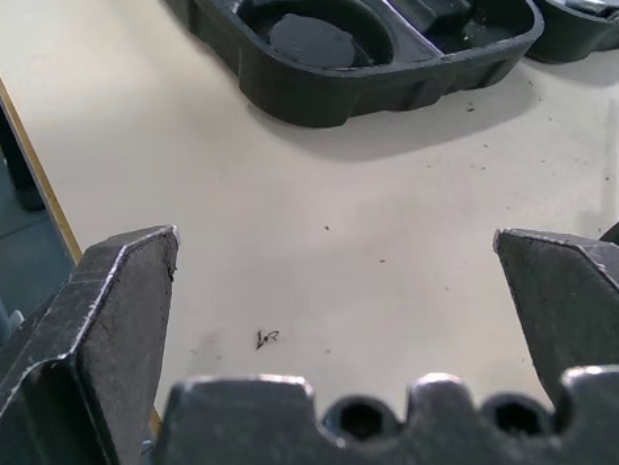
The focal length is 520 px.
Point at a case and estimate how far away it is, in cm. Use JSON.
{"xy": [324, 33], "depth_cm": 19.4}
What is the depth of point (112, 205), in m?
0.152
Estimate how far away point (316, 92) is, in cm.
16.7
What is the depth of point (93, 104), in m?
0.173
